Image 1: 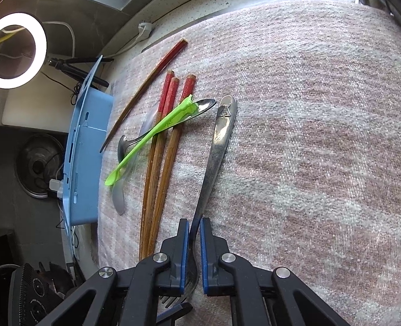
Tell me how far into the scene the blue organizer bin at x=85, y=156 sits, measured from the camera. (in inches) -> Roughly 9.7 inches.
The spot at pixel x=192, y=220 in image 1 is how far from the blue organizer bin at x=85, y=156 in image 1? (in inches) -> Roughly 8.9 inches.
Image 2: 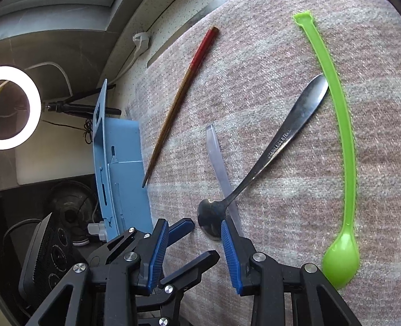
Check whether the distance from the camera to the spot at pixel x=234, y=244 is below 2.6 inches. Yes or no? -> No.
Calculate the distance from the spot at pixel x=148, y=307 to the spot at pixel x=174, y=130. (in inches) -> Roughly 6.6 inches.
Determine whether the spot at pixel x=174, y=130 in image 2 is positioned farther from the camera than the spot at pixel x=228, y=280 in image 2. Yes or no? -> Yes.
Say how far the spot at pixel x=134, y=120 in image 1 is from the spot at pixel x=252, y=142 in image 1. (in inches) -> Roughly 6.1 inches.
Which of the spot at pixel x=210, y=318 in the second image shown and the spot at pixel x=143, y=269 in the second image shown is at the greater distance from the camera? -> The spot at pixel x=210, y=318 in the second image shown.
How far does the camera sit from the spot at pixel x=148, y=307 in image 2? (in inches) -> Roughly 3.8 inches.
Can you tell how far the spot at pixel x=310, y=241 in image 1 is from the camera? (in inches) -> Roughly 2.8 inches.
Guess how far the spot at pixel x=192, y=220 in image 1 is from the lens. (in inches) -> Roughly 4.9 inches.
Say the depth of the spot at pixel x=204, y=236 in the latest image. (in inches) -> Roughly 6.3 inches.
